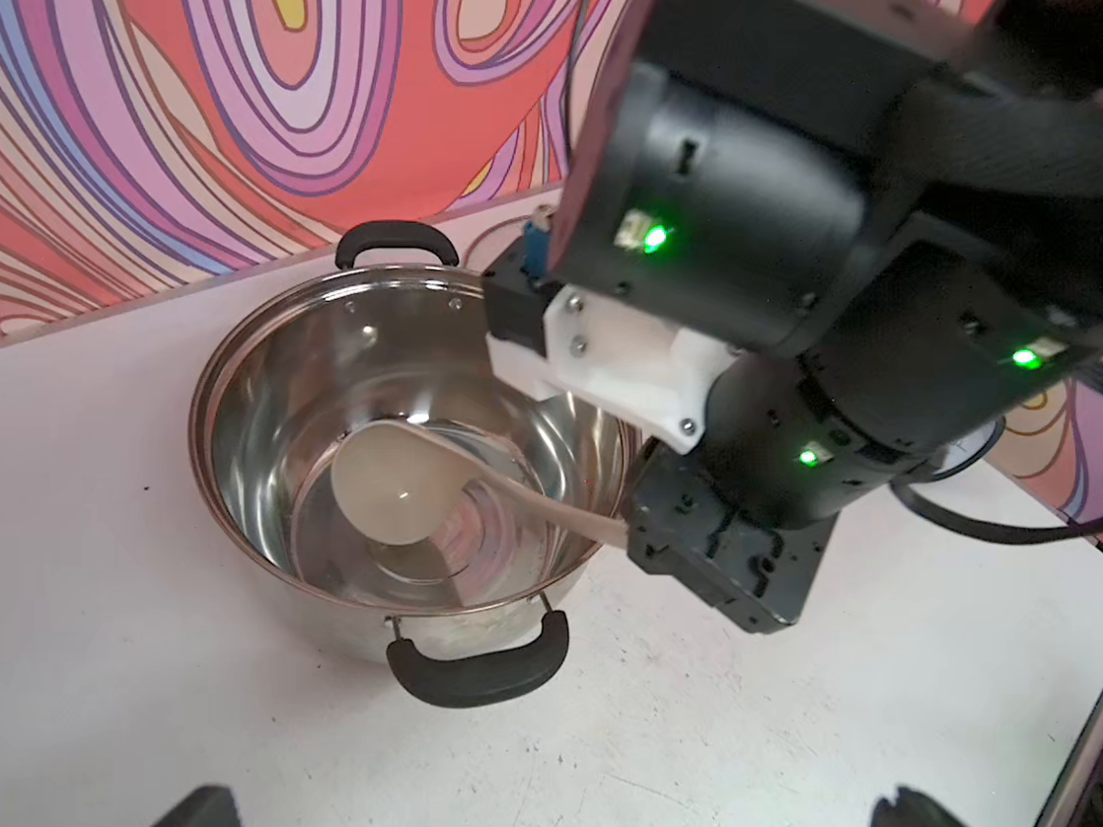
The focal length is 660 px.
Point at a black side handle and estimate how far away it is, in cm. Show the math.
Pixel: (394, 232)
Edge pixels: (337, 245), (451, 242)
Size in the image = √((451 − 337)² + (245 − 242)²) = 114 px
Physical size ≈ 8.2 cm
Depth = focal length × physical size ÷ size in the image = 660 × 8.2 ÷ 114 = 47.5 cm
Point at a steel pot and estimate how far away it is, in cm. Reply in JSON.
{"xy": [361, 347], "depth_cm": 46.9}
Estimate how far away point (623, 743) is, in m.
0.41
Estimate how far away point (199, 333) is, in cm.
56.2
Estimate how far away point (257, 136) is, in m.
0.58
